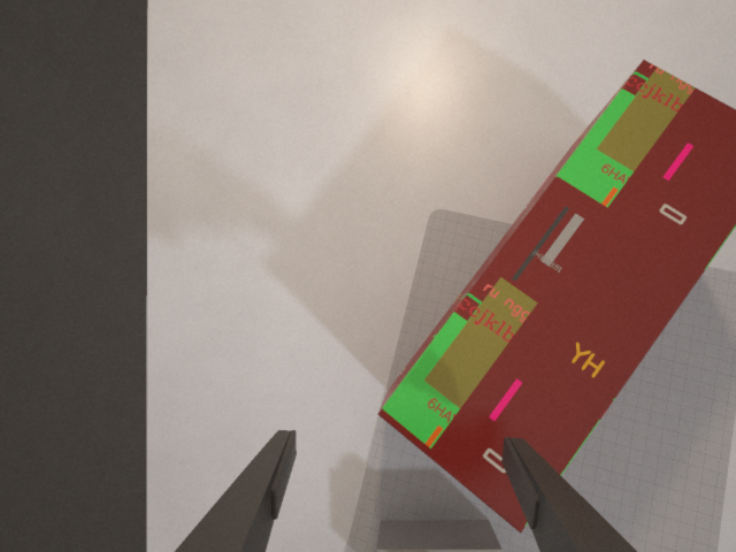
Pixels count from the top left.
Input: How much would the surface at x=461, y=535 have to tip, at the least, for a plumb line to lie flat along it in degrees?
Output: 0°
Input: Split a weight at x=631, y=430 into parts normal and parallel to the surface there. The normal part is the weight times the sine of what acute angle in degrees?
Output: 90°
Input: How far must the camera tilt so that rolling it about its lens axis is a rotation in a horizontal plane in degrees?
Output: 11°
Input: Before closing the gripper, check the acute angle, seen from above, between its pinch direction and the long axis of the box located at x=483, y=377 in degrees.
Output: 54°
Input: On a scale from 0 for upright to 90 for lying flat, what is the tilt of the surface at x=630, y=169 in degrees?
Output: 90°
